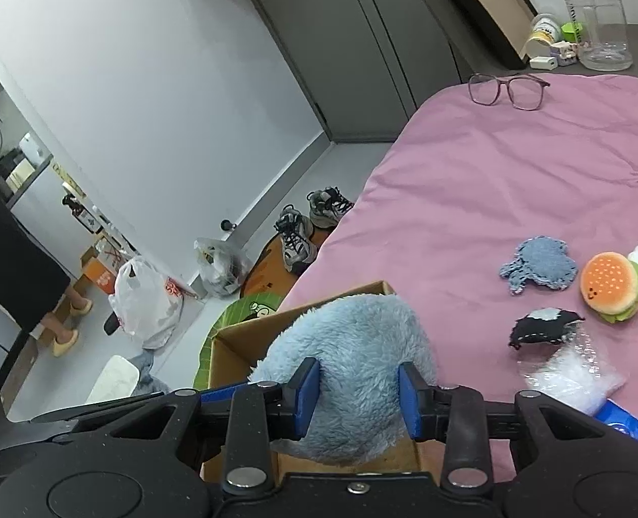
what depth is pixel (x=362, y=95) at
About 1.35 meters.
Is pixel (x=175, y=171) more than 1.6 meters from where the picture was taken? Reply YES or NO.
NO
I'd like the distance from the camera to pixel (x=580, y=268).
Its depth is about 0.27 meters.
I want to know how far pixel (x=420, y=43) is from the camera.
The camera is 1.02 meters from pixel (x=420, y=43).
How far off is pixel (x=459, y=68) from whoever took this picture?
About 1.01 meters from the camera.
how far is it pixel (x=175, y=171) to pixel (x=233, y=170)
Just about 0.23 meters.
